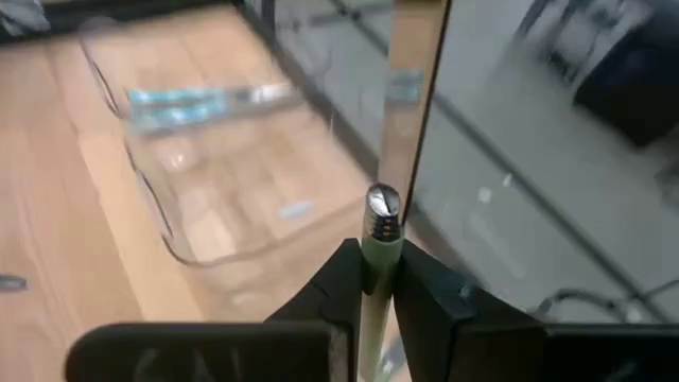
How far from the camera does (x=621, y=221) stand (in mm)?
1663

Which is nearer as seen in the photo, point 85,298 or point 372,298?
point 372,298

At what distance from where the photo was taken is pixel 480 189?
1671mm

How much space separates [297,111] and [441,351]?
467 mm

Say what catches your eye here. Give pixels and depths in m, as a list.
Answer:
- green-handled utensil (375,278): 0.090 m

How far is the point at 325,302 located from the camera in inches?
2.53

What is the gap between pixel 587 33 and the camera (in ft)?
7.413

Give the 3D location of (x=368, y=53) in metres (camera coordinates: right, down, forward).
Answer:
(0.159, -0.799, 1.972)

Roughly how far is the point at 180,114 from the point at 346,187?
24.3cm

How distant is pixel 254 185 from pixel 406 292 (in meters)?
0.362

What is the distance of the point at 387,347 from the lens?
335mm

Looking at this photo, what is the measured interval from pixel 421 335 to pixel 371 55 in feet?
6.795

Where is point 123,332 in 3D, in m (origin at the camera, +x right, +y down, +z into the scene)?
(-0.022, 0.014, 0.034)

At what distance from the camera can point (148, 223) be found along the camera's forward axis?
0.378m

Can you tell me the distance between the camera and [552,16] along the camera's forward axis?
2.462m

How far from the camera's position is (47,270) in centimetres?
33.7

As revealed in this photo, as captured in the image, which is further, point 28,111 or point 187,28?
point 187,28

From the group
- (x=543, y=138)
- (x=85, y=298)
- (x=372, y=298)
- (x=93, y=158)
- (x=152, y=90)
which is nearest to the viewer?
(x=372, y=298)
